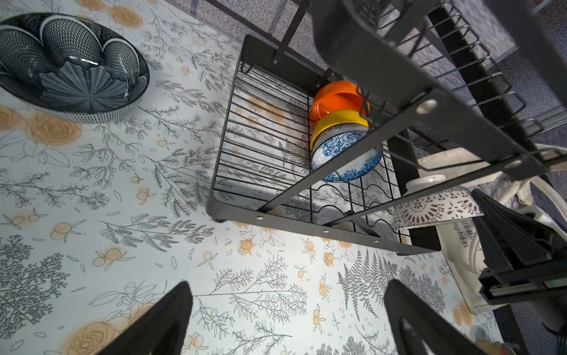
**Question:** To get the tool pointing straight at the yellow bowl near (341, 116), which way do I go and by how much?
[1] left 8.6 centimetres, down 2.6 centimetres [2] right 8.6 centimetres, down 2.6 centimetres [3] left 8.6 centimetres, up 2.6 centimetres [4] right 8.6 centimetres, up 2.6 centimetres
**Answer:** [4] right 8.6 centimetres, up 2.6 centimetres

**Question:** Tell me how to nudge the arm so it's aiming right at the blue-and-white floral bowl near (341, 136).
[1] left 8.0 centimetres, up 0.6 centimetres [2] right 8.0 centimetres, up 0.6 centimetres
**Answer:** [2] right 8.0 centimetres, up 0.6 centimetres

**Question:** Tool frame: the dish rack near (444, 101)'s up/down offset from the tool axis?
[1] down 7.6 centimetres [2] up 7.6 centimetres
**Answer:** [2] up 7.6 centimetres

